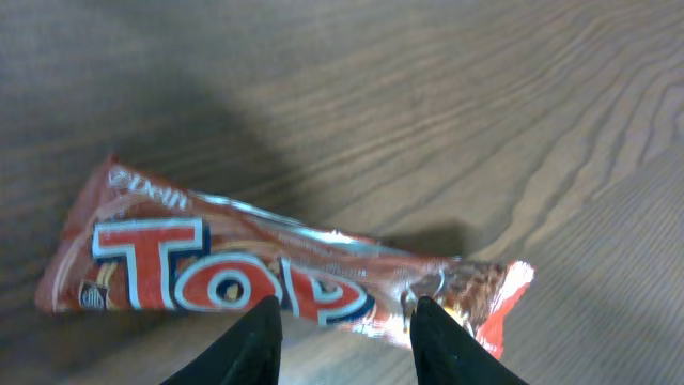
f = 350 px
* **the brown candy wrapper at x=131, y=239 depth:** 10 cm.
